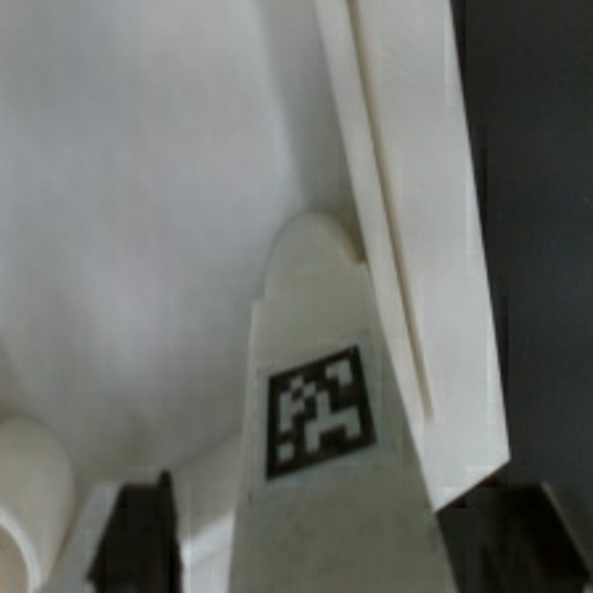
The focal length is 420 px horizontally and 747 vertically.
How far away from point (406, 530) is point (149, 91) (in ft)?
0.345

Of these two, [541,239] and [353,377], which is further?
[541,239]

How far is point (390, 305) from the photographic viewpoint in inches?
4.72

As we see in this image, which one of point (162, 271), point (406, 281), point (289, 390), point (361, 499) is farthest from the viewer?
point (162, 271)

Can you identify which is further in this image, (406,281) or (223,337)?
(223,337)

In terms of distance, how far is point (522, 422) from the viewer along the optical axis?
6.49 inches

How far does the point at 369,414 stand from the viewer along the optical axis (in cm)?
8.0

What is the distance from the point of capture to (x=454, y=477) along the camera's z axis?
135 mm

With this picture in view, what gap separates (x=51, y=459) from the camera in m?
0.155

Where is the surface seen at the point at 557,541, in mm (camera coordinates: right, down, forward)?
(44, 24, 72)

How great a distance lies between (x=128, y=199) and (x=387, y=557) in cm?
10.8

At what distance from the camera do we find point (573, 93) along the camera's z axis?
135mm

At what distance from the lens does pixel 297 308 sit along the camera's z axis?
0.345 feet

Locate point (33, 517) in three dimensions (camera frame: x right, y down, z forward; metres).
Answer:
(-0.094, 0.044, 0.146)

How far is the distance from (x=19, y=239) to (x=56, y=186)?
18 millimetres

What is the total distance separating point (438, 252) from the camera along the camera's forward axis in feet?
0.382

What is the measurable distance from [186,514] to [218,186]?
65 millimetres

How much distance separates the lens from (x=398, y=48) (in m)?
0.104

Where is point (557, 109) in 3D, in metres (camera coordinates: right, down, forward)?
(0.083, -0.033, 0.136)

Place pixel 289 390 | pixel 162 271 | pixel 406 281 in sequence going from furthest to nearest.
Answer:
pixel 162 271
pixel 406 281
pixel 289 390

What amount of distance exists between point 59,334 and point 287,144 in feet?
0.288

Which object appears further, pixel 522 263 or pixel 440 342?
pixel 522 263
